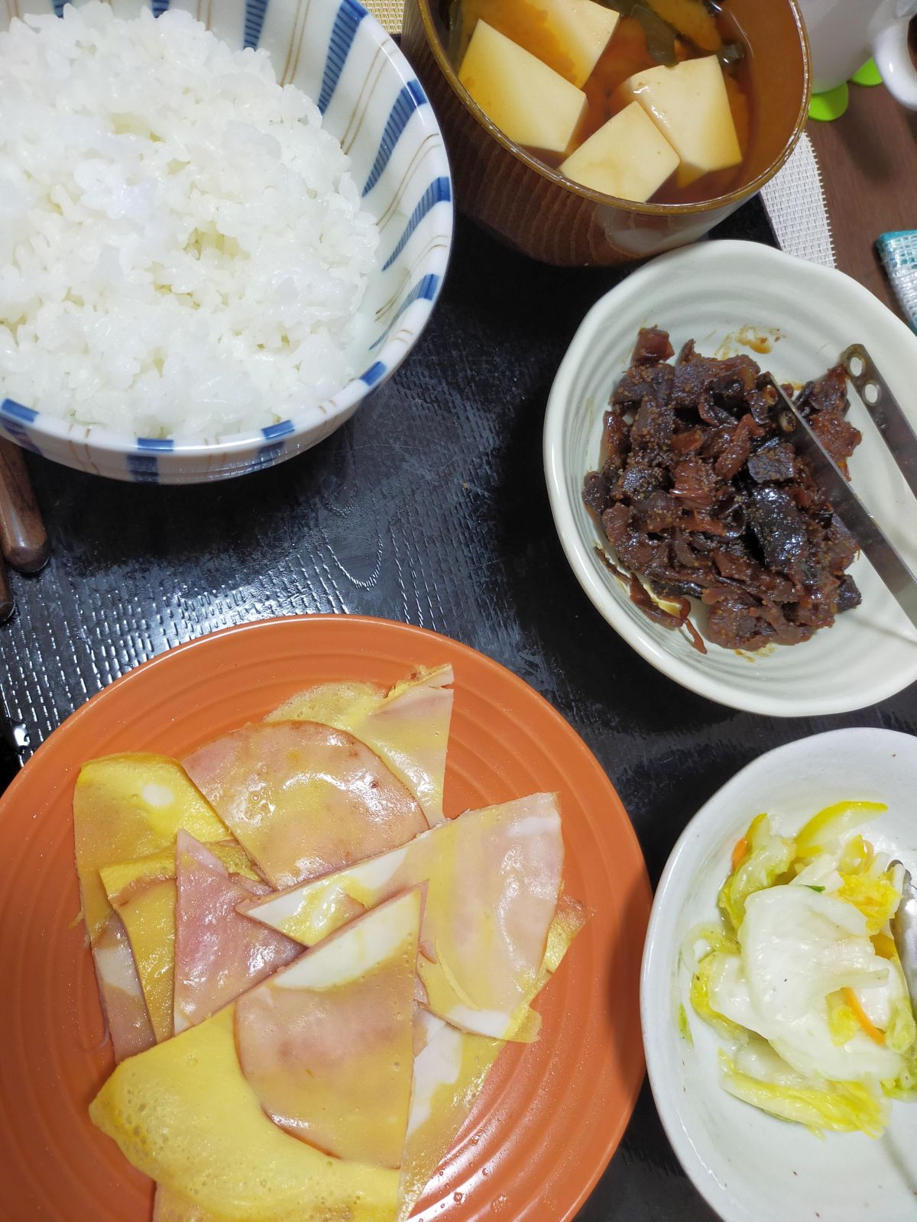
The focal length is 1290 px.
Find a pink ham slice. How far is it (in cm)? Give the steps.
Location: (340, 1038)
Edges: (315, 1146), (374, 908)
Size in the image = √((374 - 315)² + (1146 - 908)²) = 245 px
Physical size ≈ 6.0 cm
Depth = focal length · physical size / size in the image = 1290 · 6.0 / 245 = 31.6 cm
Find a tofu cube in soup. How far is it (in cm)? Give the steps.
Location: (521, 92)
Edges: (468, 44), (571, 138)
Size in the image = √((571 - 468)² + (138 - 44)²) = 139 px
Physical size ≈ 3.6 cm
Depth = focal length · physical size / size in the image = 1290 · 3.6 / 139 = 33.4 cm
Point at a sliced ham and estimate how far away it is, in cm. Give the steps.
Location: (460, 908)
Edges: (244, 908), (555, 906)
Size in the image = √((555 - 244)² + (908 - 906)²) = 311 px
Physical size ≈ 8.0 cm
Depth = focal length · physical size / size in the image = 1290 · 8.0 / 311 = 33.2 cm
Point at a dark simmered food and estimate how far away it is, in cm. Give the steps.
Location: (723, 498)
Edges: (639, 334), (798, 639)
Size in the image = √((798 - 639)² + (639 - 334)²) = 344 px
Physical size ≈ 9.3 cm
Depth = focal length · physical size / size in the image = 1290 · 9.3 / 344 = 34.9 cm
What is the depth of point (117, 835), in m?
0.317
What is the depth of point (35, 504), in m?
0.335
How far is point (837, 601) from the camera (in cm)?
35.6
